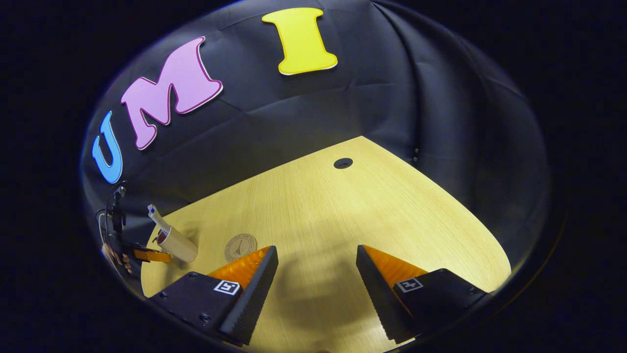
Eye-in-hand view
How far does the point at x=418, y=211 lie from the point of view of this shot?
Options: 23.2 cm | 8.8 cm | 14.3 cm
23.2 cm
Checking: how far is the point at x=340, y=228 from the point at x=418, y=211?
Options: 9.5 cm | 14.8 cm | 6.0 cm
14.8 cm
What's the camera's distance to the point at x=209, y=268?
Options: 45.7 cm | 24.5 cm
24.5 cm
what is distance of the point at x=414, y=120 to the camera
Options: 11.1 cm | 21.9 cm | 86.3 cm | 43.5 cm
43.5 cm
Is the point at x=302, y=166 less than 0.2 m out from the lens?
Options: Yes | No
No
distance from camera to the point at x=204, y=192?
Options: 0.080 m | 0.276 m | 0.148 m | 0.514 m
0.514 m
